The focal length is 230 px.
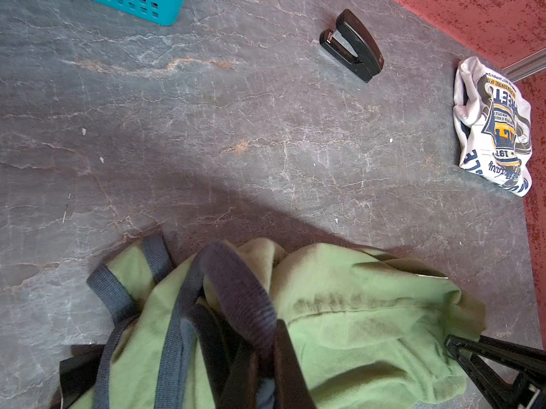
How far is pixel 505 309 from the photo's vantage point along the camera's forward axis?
0.484 meters

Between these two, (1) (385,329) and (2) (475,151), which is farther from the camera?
(2) (475,151)

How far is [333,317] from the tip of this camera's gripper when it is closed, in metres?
0.214

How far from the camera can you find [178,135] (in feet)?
0.823

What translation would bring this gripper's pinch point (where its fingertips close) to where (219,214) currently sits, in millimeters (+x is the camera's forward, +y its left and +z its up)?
(164, 57, 39)

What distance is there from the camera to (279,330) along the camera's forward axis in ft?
0.277

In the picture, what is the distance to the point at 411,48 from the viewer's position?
0.467 meters

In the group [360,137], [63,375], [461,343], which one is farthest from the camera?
[360,137]

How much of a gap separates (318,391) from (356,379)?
0.178 ft

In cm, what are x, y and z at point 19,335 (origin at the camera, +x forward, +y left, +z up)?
(17.7, 20.3, -9.9)

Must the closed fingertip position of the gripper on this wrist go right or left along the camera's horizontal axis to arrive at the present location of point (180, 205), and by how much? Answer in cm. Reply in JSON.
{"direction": "left", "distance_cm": 9.5}

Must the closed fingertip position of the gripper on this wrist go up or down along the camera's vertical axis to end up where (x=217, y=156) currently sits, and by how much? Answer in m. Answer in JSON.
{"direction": "up", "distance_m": 0.102}

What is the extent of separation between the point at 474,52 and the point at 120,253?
2.725ft

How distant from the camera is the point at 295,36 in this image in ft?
1.122

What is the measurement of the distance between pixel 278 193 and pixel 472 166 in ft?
1.391

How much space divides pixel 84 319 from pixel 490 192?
73.6 centimetres

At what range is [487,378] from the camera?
10.15 inches

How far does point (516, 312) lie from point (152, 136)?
74.3 centimetres

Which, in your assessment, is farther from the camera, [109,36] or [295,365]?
[109,36]

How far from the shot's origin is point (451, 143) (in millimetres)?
484

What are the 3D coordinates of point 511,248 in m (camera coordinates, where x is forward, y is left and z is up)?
(0.528, -0.528, -0.092)

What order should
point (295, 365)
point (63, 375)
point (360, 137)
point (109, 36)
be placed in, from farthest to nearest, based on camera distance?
point (360, 137) > point (109, 36) > point (63, 375) > point (295, 365)

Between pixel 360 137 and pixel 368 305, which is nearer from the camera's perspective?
pixel 368 305

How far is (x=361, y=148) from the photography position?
37.1cm

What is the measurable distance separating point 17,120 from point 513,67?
1.031m

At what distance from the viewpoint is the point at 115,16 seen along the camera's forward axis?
239mm

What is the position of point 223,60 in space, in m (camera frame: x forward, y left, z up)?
(0.286, 0.063, 0.170)
